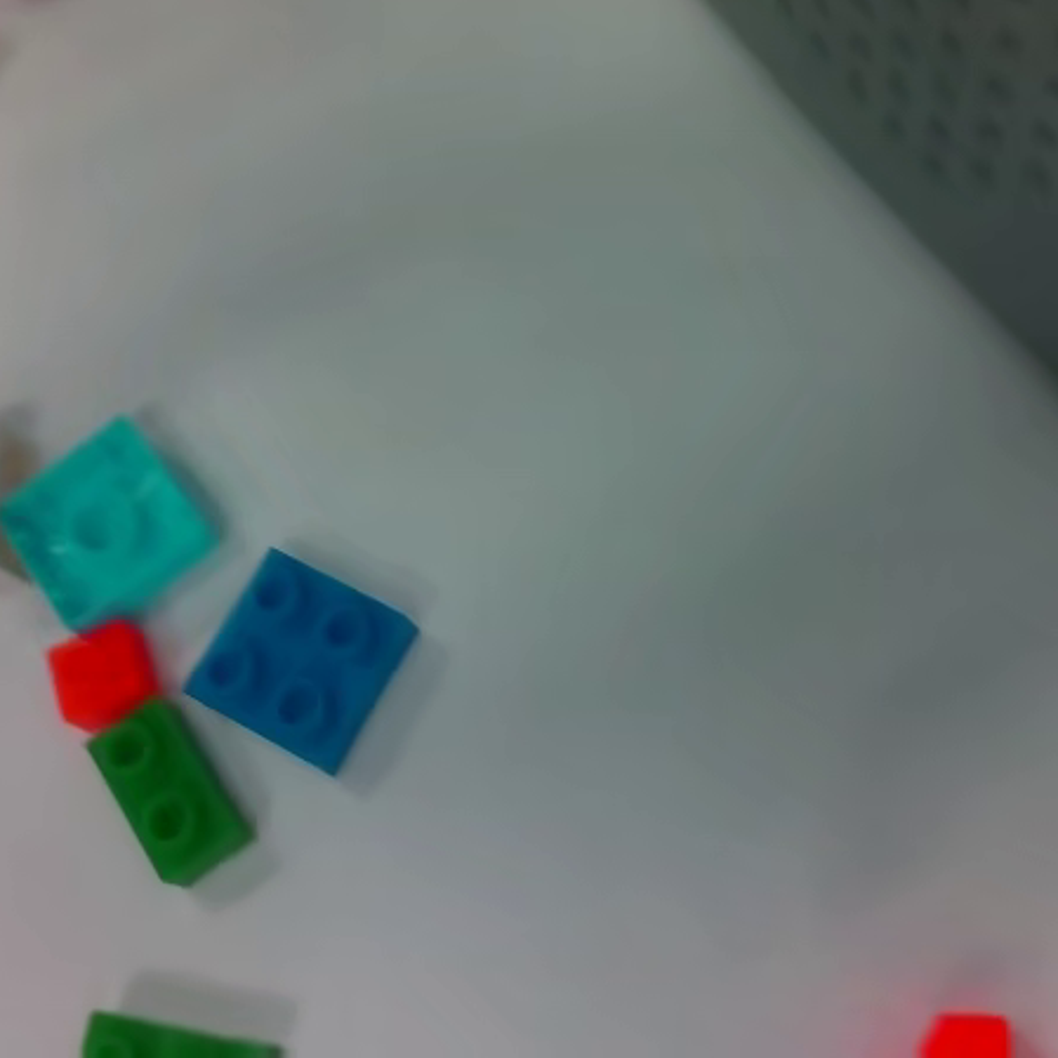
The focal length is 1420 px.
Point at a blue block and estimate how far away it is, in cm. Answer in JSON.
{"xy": [307, 651], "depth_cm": 26.0}
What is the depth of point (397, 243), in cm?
29.8
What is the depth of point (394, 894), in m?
0.251
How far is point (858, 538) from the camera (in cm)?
25.8
